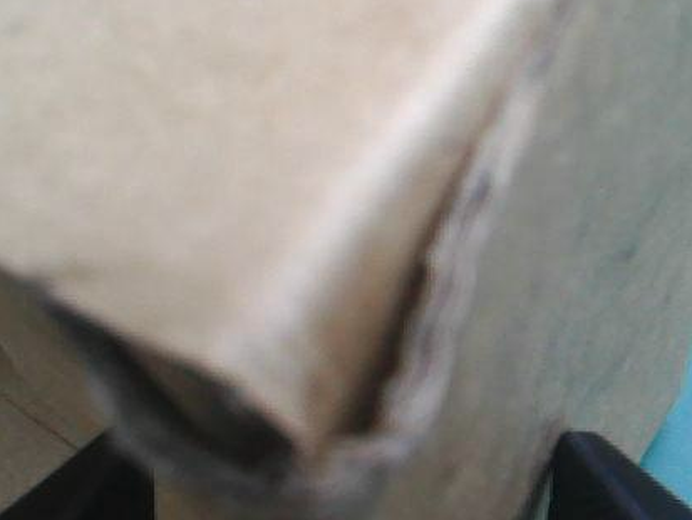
How far off is pixel x=131, y=180 from pixel x=205, y=118? I need it in mm. Answer in a sentence.
Answer:
Pixel x=131, y=180 lies at a distance from pixel x=205, y=118 of about 8 mm.
Now find how far pixel x=176, y=168 is from pixel x=206, y=69. I need it in mm. Tell me briefly.
Answer:
The distance from pixel x=206, y=69 to pixel x=176, y=168 is 10 mm.
Give me the range from the camera to pixel x=206, y=69. I need it in mm. Answer in a sentence.
Answer:
As far as I can tell, pixel x=206, y=69 is 68 mm from the camera.
